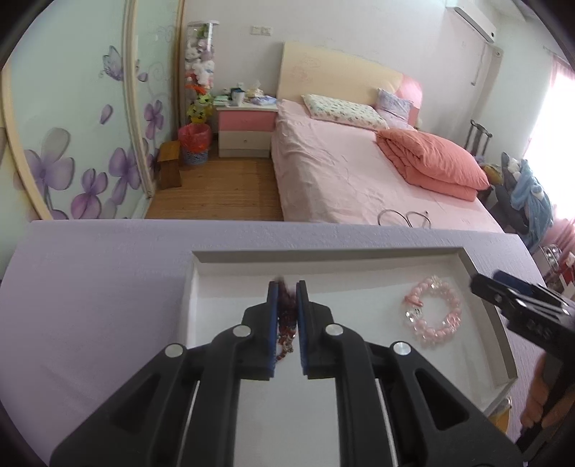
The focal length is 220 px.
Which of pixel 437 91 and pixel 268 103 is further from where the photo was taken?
pixel 437 91

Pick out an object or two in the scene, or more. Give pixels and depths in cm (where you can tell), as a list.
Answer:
- dark red bead strand [286,320]
- pink bed [341,169]: 99.0 cm

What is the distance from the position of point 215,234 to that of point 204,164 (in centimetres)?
160.4

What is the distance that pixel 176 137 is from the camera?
167.0cm

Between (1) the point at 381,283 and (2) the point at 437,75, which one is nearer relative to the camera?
(1) the point at 381,283

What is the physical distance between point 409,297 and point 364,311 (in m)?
0.053

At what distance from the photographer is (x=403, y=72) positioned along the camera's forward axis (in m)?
1.522

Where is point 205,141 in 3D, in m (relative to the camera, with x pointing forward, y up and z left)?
(1.498, 0.711, 0.618)

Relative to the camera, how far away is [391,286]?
0.685 ft

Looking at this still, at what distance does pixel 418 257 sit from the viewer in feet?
0.733

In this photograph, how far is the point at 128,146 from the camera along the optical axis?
919mm

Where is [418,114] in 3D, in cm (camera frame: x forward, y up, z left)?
(178.9, 128.2, -140.3)

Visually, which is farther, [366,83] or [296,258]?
[366,83]

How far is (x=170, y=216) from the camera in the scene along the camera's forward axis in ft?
3.973

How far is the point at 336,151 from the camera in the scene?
1.116m

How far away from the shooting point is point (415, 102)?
171.0cm

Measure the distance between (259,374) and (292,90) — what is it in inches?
78.68

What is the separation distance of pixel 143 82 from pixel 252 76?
0.964 m
